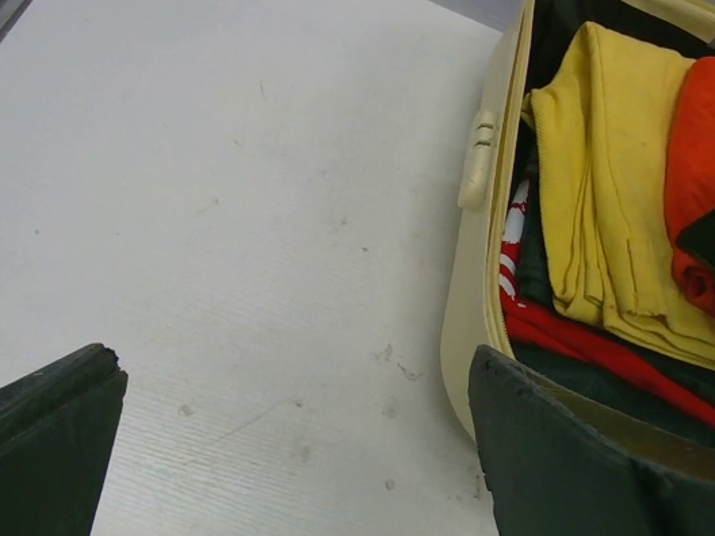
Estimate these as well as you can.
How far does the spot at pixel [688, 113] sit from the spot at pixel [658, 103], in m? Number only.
0.022
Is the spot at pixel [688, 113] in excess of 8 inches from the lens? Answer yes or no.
yes
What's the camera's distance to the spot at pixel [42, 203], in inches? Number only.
14.9
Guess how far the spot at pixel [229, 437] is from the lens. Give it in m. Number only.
0.351
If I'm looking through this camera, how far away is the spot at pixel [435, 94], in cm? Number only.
53.7
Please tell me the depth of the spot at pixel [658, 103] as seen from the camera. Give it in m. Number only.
0.471
